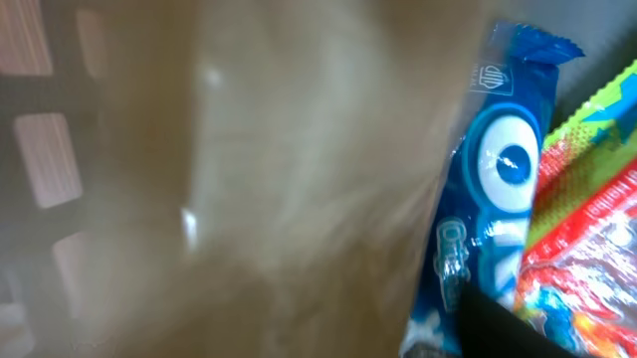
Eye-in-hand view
- Checking: how far is the blue snack packet located at (498, 199) from the spot at (606, 62)? In millimetres, please. Tell me briefly.
- Best guess: 70 millimeters.
- At what distance from the camera does the spot at (533, 50) appear? In millimetres, please. Tell me briefly.
- The depth is 108 millimeters.
- From where the camera stands, is the blue snack packet located at (498, 199) or the spot at (511, 342) closer? Tell me briefly.
- That would be the spot at (511, 342).
- Where along the depth axis is the spot at (606, 62), counting from the camera? In millimetres, please. Tell me briefly.
- 115 millimeters.
- What distance is there between the spot at (533, 50) and the spot at (582, 195)? In millimetres, please. Tell me briefly.
- Roughly 54 millimeters.
